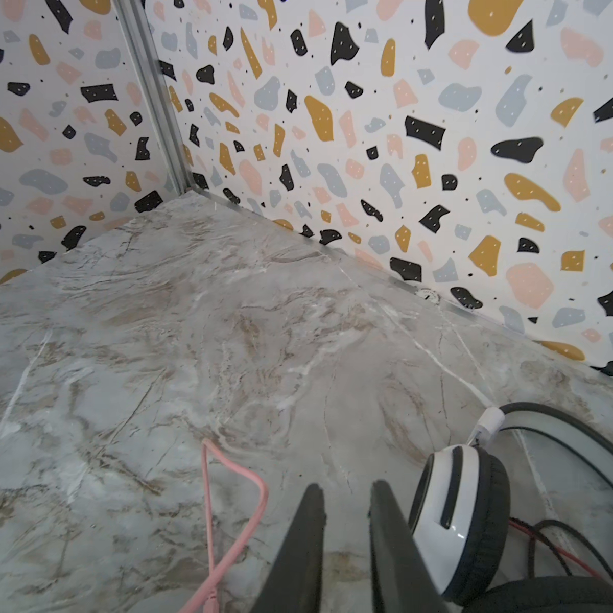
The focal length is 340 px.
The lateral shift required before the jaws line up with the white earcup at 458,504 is 8 centimeters to the right.
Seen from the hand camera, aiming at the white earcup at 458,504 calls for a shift down.
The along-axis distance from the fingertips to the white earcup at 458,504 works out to 8 centimeters.
